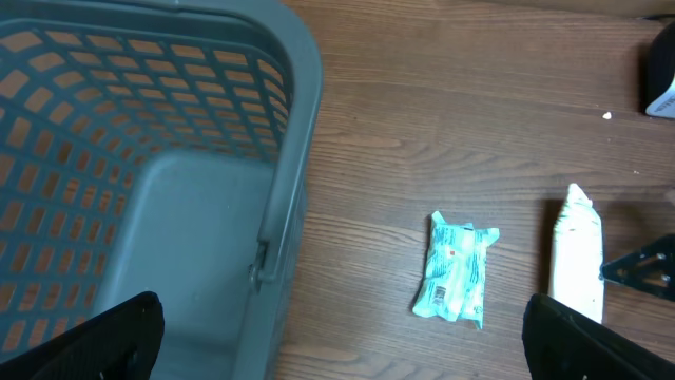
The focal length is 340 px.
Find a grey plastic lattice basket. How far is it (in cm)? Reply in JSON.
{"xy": [160, 91], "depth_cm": 31.9}
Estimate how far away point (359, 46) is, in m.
0.525
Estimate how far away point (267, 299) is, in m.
0.193
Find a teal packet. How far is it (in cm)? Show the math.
Location: (450, 296)
Edges: (447, 320), (466, 224)
Size in pixels = √((466 - 447)² + (320 - 224)²) = 98 px
Real size ≈ 11.5 cm
Depth = focal length · real size / size in pixels = 340 · 11.5 / 98 = 39.9 cm
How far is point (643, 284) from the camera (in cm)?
35.0
